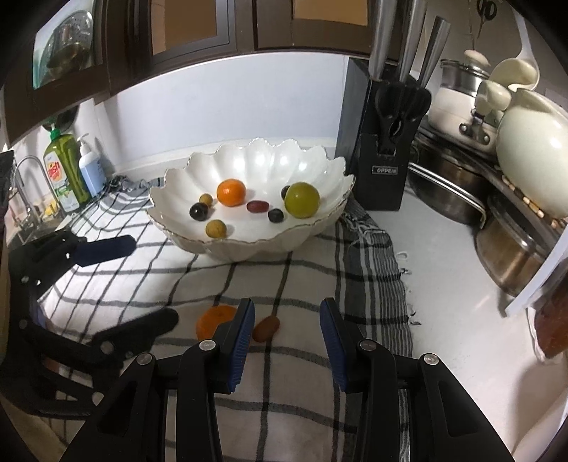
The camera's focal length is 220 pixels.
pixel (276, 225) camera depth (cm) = 28.9
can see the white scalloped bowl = Yes
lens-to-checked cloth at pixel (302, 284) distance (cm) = 22.8
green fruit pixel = (302, 200)
